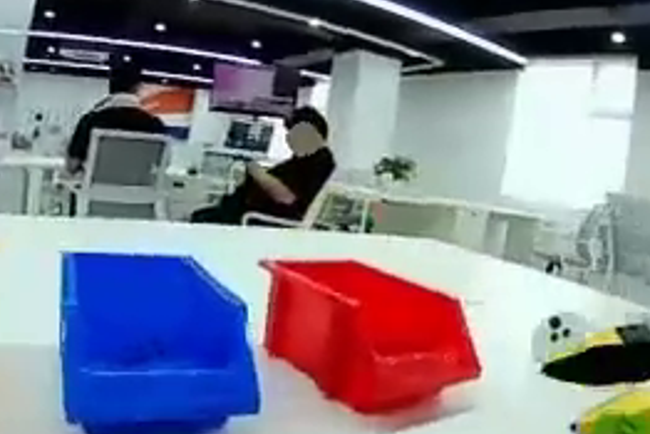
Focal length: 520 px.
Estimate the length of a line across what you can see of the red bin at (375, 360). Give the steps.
Real size ~ 17.3 cm
Edge pixels: (266, 337), (470, 337)
Size in pixels = 470 - 266 = 204 px
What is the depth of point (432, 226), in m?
4.361
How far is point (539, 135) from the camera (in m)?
5.177
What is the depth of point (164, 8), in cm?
504.0
